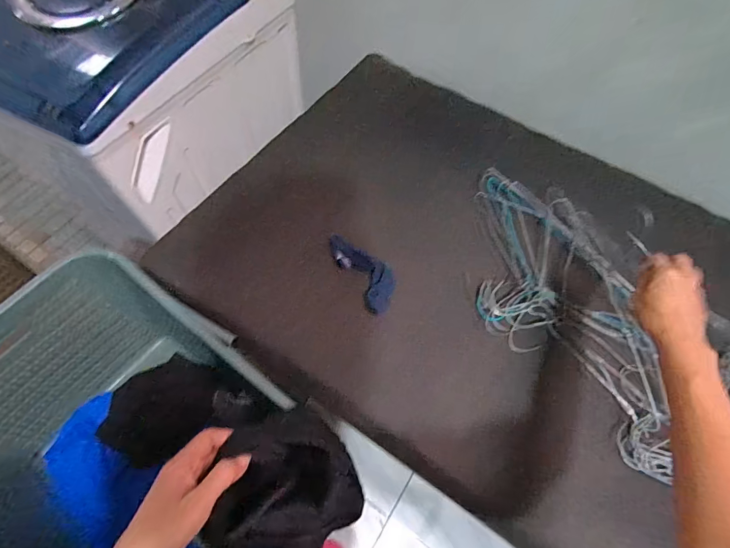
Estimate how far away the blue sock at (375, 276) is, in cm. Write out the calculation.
Endpoints: (332, 235), (384, 311)
Physical size ~ 15.2 cm
Size in pixels = sqrt((384 - 332)**2 + (311 - 235)**2) = 92 px
Focal length ~ 390 px
Distance = focal length * physical size / size in pixels = 390 * 15.2 / 92 = 64.4 cm
